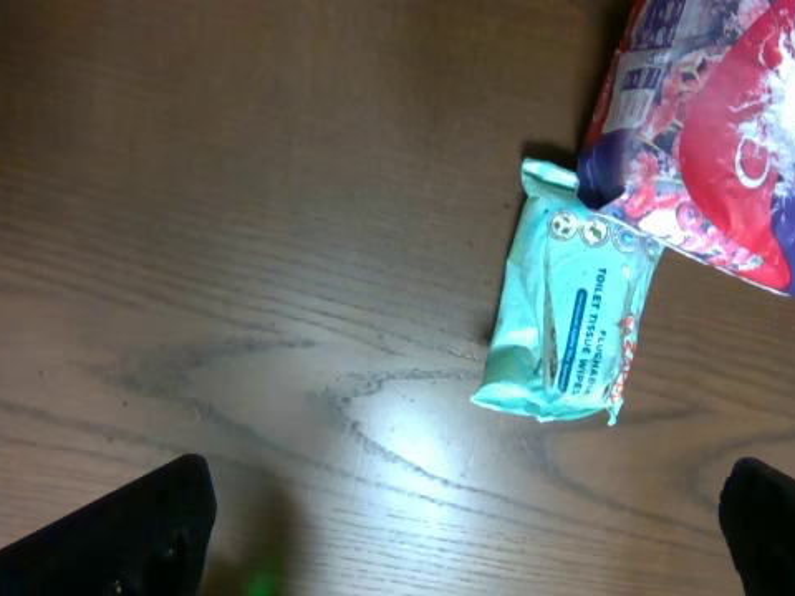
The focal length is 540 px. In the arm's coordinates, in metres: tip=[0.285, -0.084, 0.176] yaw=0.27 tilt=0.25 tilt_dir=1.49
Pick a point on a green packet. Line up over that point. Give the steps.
Green packet: pixel (580, 267)
Spot straight below the gripper: (431, 283)
Error right in the image: about 0.068 m
Error up in the image: about 0.014 m
Image right, in the arm's axes = (cos(yaw), sin(yaw)) = (cos(0.27), sin(0.27)) = (0.964, 0.267)
Image up, in the arm's axes = (-sin(yaw), cos(yaw)) = (-0.267, 0.964)
Move = error right * image right + error up * image up = 0.068 * (0.964, 0.267) + 0.014 * (-0.267, 0.964) = (0.062, 0.032) m
Goal = tip + move = (0.285, -0.084) + (0.062, 0.032) = (0.347, -0.052) m
Length of the move = sqrt(0.062^2 + 0.032^2) = 0.070 m
Lined up to begin with (within 0.02 m)? 0.070 >= 0.02, so no
